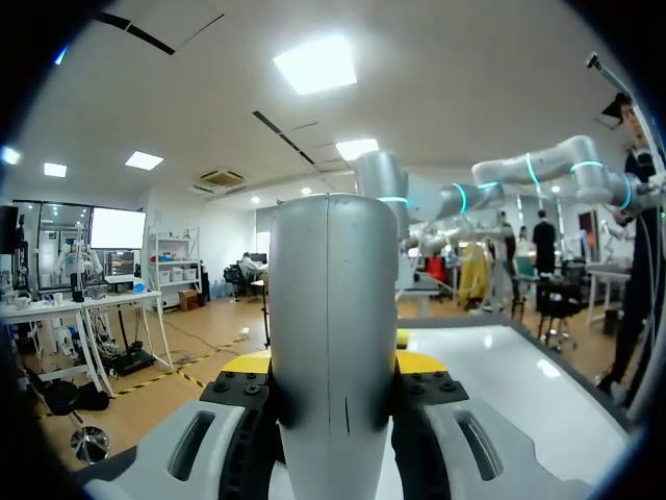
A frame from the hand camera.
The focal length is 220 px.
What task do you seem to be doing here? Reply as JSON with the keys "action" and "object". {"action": "holding upright between the gripper fingers", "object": "smooth grey cylinder"}
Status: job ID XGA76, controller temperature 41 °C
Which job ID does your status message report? The job ID is XGA76.
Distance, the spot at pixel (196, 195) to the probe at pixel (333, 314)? ~5.63 m
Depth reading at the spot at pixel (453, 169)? ~3.52 m
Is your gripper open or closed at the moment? Closed around an object
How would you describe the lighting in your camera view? Bright, with glaring ceiling lights
